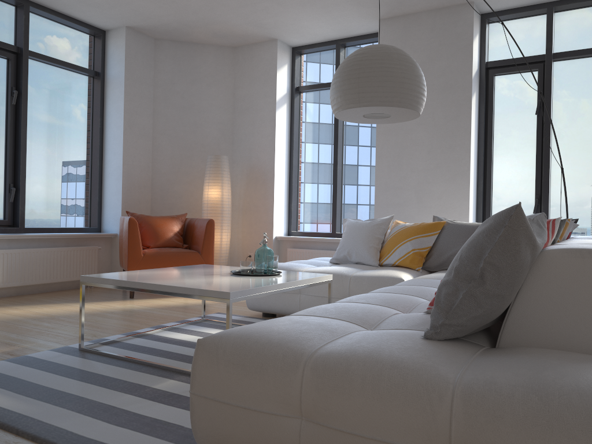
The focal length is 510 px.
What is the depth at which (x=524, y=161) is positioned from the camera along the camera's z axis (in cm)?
525

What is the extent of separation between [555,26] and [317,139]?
2841 mm

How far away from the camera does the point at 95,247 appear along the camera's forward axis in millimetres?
5672

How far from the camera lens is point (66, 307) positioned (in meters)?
4.40

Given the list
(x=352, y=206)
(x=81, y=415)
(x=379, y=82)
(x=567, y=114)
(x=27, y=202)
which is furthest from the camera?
(x=352, y=206)

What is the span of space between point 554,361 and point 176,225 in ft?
15.4

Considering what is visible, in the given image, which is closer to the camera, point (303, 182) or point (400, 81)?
point (400, 81)

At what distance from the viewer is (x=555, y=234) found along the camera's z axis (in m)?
2.08

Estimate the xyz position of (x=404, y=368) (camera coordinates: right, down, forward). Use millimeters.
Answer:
(283, 381, 1332)

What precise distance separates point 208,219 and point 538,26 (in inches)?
154

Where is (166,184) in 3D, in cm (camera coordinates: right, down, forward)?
(-160, -47, 636)

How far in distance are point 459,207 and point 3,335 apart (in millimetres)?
4058

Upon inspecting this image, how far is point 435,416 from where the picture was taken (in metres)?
1.24

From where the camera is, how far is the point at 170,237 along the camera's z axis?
5401 mm

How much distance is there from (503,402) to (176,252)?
14.2 ft

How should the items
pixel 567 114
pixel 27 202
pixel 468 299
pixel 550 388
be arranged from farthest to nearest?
pixel 27 202 → pixel 567 114 → pixel 468 299 → pixel 550 388

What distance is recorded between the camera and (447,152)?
5182mm

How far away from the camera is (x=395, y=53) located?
3.01 metres

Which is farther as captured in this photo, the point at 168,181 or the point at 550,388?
the point at 168,181

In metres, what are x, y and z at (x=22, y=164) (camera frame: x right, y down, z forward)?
(-2.80, -0.59, 5.25)

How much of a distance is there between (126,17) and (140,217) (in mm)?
2230

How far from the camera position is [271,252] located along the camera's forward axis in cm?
332

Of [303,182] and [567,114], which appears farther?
[303,182]
